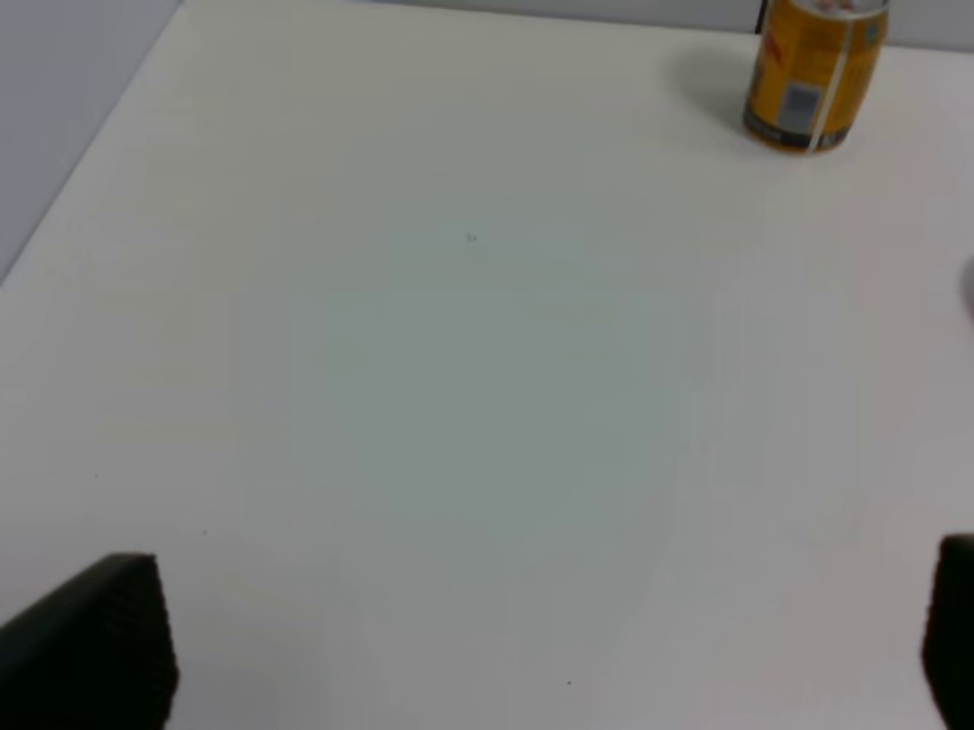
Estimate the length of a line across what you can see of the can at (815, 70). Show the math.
Physical span: about 6.2 cm
Edges: (757, 57), (868, 83)
Span in pixels = sqrt((868 - 757)^2 + (83 - 57)^2) = 114 px
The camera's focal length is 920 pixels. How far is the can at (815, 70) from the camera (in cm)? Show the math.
Distance from the camera = focal length * physical span / span in pixels = 920 * 6.2 / 114 = 50.0 cm
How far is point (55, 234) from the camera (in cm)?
49.5
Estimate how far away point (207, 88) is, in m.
0.586
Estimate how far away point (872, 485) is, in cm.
40.3
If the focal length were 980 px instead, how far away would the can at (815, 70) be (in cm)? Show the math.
Distance from the camera = focal length * physical span / span in pixels = 980 * 6.2 / 114 = 53.3 cm
